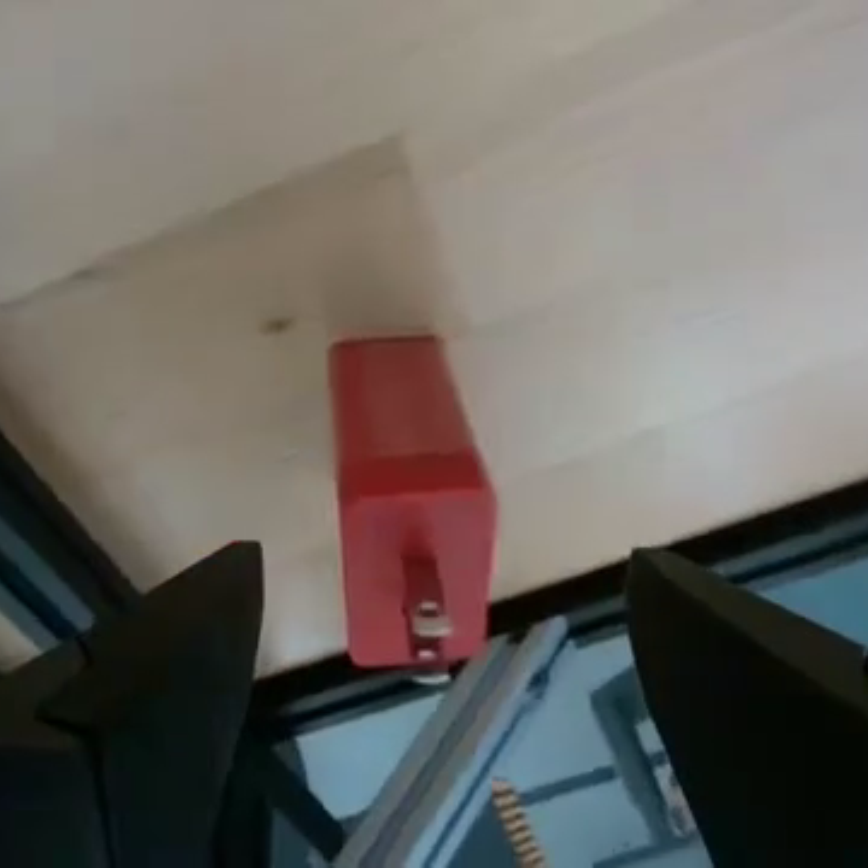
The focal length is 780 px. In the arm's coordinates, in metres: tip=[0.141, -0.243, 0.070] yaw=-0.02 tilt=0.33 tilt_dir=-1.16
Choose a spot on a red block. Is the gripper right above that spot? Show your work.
Red block: pixel (413, 483)
Spot straight below the gripper: (397, 426)
Error right in the picture: about 0.001 m
Error up in the picture: about -0.006 m
Picture right, in the arm's axes = (cos(yaw), sin(yaw)) = (cos(-0.02), sin(-0.02)) = (1.000, -0.020)
Picture up, in the arm's axes = (-sin(yaw), cos(yaw)) = (0.020, 1.000)
Move = error right * picture right + error up * picture up = 0.001 * (1.000, -0.020) + (-0.006) * (0.020, 1.000) = (0.001, -0.006) m
Target = tip + move = (0.141, -0.243) + (0.001, -0.006) = (0.142, -0.249) m
Distance to move = sqrt(0.001^2 + (-0.006)^2) = 0.006 m
Lined up (within 0.02 m)? 0.006 < 0.02, so yes
